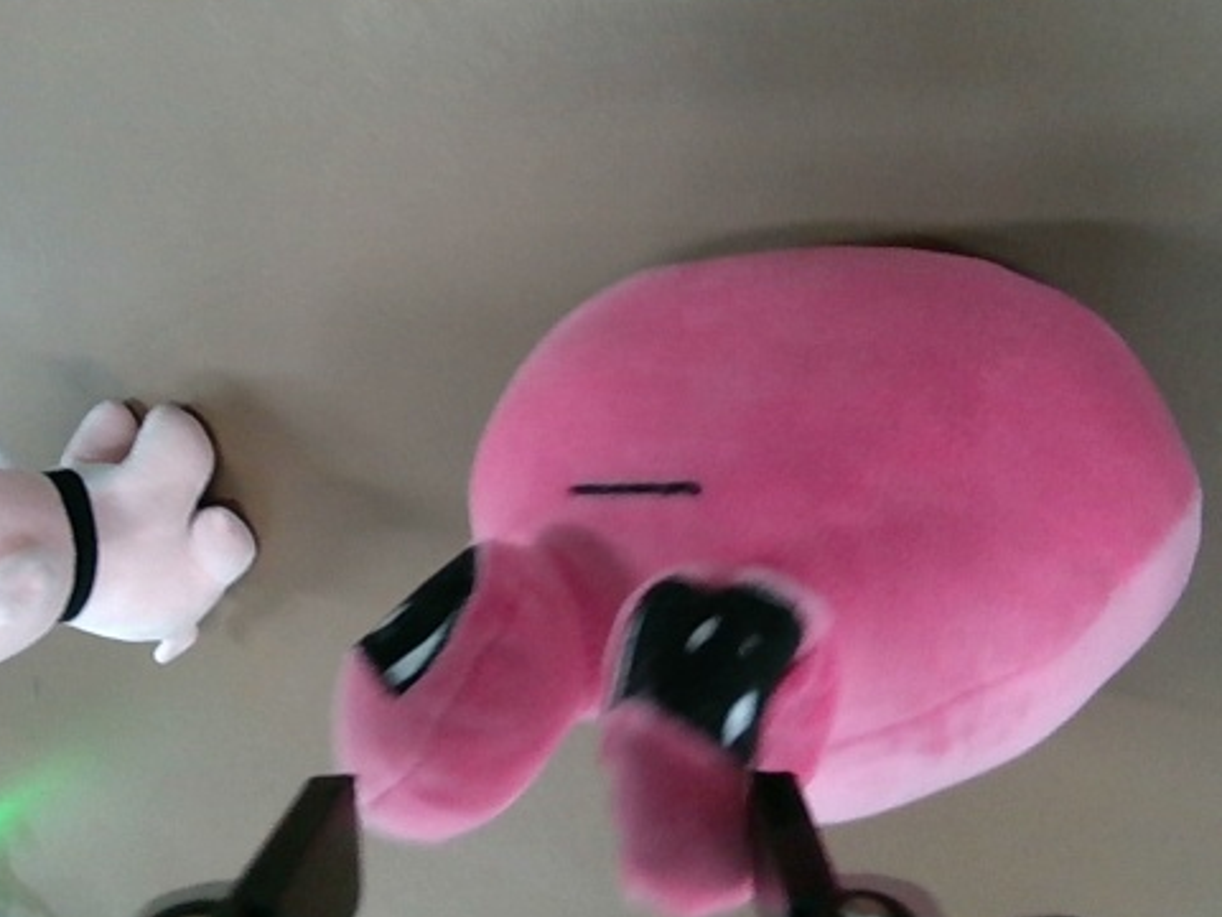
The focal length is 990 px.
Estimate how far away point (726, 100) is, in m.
0.30
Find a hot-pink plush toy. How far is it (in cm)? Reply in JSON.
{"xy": [828, 515], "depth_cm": 19.6}
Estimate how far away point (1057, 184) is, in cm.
26.9
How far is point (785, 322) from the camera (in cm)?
23.4
